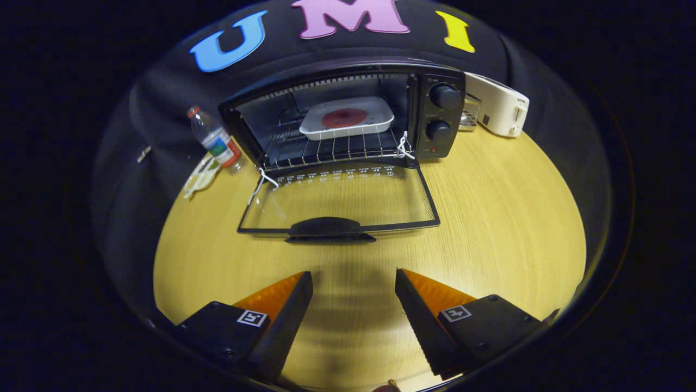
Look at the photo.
more distant of the spot at pixel x=488, y=281 / the spot at pixel x=244, y=289: spot at pixel x=244, y=289
camera range gap the spot at pixel x=247, y=129 over the spot at pixel x=484, y=274 (cm): 5
measured distance the door handle near x=325, y=227 to the spot at pixel x=231, y=263 (cm): 20
the door handle near x=325, y=227 distance from lens (cm): 20
the spot at pixel x=277, y=89 depth (cm): 16
the spot at pixel x=243, y=96 observed depth (cm): 15
the spot at pixel x=277, y=89 distance from the spot at pixel x=488, y=281 (cm): 40
